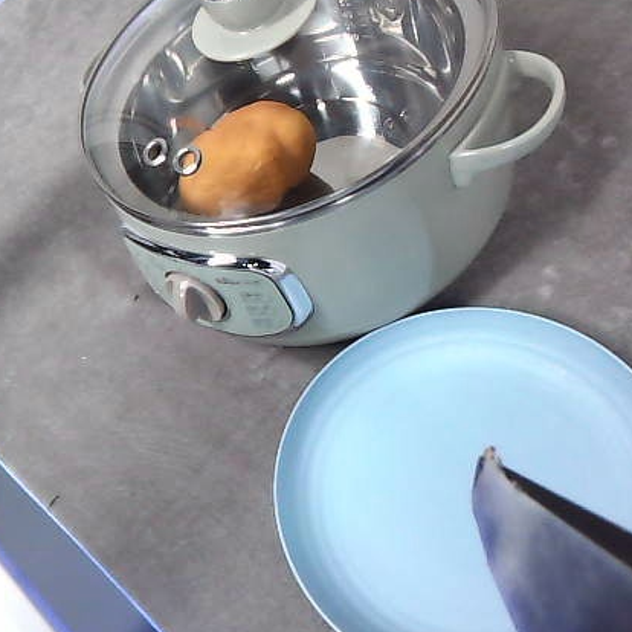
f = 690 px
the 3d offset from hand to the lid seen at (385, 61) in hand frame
Right: 9.7 centimeters, up: 7.9 centimeters, forward: 36.8 centimeters

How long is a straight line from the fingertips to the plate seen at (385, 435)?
28.0 centimeters

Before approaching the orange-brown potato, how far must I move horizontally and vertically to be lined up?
Right: 1.5 centimeters, up: 3.2 centimeters

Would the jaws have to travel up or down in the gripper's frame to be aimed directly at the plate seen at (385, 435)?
Down

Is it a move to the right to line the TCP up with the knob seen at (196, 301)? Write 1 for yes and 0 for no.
0

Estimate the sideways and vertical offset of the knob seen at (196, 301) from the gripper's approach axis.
Left: 2.2 centimeters, down: 4.7 centimeters

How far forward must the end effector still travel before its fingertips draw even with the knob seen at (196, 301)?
25.5 centimeters

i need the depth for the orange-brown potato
40.6 centimeters

